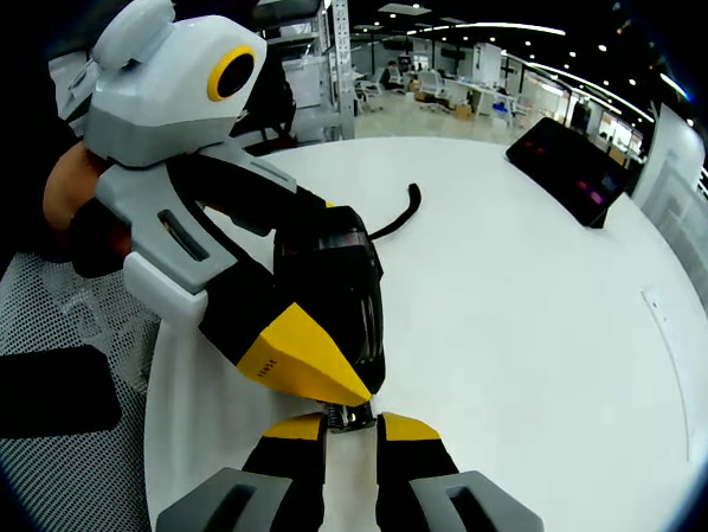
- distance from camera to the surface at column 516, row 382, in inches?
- The depth is 5.2 in.
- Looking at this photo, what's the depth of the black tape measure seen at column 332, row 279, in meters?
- About 0.095 m from the camera.
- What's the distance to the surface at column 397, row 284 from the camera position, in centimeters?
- Approximately 19.3 cm.
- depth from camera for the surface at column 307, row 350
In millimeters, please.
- Roughly 80 mm.
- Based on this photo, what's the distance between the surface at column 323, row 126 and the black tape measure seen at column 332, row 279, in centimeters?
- About 101.8 cm apart.
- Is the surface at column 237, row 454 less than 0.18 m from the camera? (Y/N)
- Y
